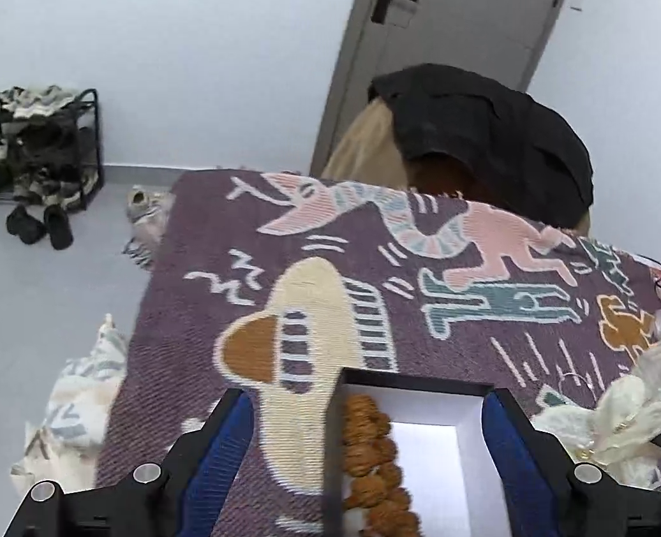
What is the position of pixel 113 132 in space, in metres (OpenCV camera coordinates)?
(-0.985, -0.616, 1.508)

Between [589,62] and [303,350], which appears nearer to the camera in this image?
[303,350]

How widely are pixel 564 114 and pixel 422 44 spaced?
2.137 ft

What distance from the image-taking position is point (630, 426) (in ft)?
0.381

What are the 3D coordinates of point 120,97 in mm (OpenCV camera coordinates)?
(-917, -742, 1407)

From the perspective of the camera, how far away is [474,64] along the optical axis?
4.851 feet

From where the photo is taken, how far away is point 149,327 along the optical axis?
0.267m

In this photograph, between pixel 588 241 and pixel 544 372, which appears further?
pixel 588 241

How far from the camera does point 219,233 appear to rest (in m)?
0.377

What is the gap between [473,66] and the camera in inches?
58.32

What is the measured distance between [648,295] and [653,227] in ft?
2.014

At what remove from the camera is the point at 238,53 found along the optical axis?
4.524ft

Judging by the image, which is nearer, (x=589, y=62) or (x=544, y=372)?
(x=544, y=372)

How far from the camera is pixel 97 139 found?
146.8 cm

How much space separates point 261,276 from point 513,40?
5.573ft

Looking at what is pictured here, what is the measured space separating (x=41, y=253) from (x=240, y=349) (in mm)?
1450

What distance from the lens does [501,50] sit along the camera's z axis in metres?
1.431
